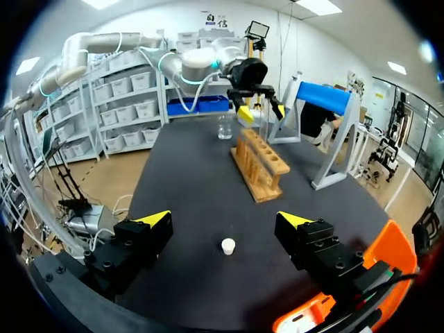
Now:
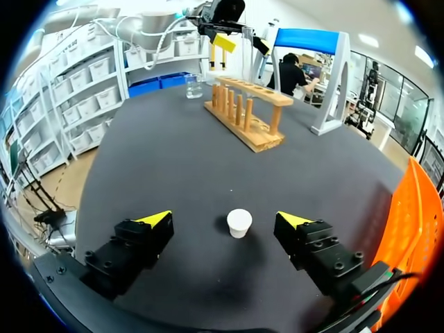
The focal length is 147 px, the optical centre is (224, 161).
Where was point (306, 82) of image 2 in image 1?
[335, 118]
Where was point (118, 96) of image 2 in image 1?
[156, 110]
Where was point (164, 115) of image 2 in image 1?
[197, 154]
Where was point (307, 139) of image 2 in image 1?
[305, 193]
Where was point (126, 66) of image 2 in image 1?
[166, 84]
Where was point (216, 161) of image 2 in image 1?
[227, 205]
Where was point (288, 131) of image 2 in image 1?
[291, 184]
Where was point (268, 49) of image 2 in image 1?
[282, 115]
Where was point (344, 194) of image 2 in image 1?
hidden
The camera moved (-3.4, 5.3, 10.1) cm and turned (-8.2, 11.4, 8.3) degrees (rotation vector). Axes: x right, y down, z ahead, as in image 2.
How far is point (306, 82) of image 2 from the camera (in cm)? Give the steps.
Same point in image 1: (335, 118)
Lens distortion: too large to triangulate
Depth ≈ 142.2 cm
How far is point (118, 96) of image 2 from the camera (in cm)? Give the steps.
Same point in image 1: (156, 110)
Lens distortion: too large to triangulate
Depth ≈ 140.9 cm
